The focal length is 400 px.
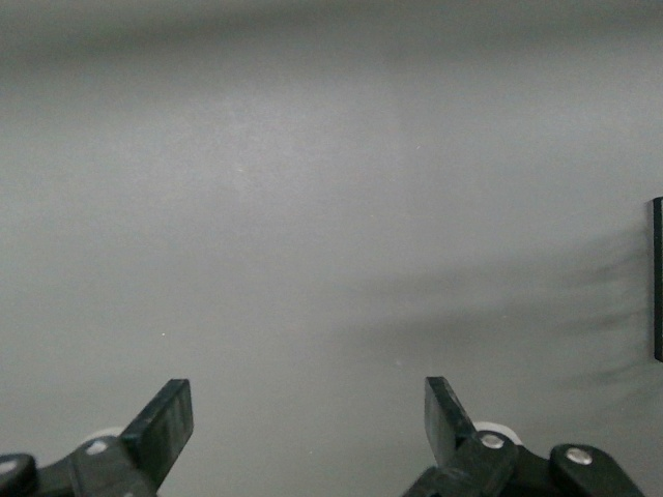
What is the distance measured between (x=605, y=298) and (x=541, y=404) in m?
0.17

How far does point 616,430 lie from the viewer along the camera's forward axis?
56.5 cm

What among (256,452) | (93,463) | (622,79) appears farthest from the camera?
(256,452)

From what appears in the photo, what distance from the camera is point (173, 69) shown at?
50.7cm

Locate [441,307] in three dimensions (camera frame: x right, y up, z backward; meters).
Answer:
(0.145, -0.073, -0.545)

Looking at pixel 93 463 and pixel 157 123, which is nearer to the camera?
pixel 93 463

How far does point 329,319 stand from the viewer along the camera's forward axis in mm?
550

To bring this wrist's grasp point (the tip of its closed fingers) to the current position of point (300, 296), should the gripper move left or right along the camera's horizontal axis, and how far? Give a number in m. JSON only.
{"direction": "left", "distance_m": 0.035}

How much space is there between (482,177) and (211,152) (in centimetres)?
35.3

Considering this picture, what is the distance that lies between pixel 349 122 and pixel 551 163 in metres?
0.27

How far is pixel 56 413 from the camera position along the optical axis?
1.889ft

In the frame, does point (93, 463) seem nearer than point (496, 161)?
Yes

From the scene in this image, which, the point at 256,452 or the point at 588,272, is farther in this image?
the point at 256,452

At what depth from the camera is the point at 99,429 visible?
22.77 inches

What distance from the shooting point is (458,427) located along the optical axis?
4.51 inches

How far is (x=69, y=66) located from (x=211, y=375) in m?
0.45

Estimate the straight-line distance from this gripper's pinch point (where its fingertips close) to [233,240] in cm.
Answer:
40.0

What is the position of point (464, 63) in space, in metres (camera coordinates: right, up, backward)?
(0.163, 0.238, -0.501)

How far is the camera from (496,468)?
0.308 feet

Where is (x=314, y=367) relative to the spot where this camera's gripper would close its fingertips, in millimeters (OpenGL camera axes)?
(-18, -97, -395)

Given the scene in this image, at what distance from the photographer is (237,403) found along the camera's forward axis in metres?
0.57

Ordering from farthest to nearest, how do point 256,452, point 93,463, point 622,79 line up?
1. point 256,452
2. point 622,79
3. point 93,463

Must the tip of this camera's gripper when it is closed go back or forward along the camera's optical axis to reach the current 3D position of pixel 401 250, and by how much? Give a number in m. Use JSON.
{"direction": "forward", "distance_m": 0.370}

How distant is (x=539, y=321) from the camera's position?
0.55m

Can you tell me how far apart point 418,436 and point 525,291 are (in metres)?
0.25

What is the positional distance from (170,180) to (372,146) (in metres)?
0.27

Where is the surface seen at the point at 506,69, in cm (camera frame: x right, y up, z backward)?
(21.5, 23.0, -50.1)
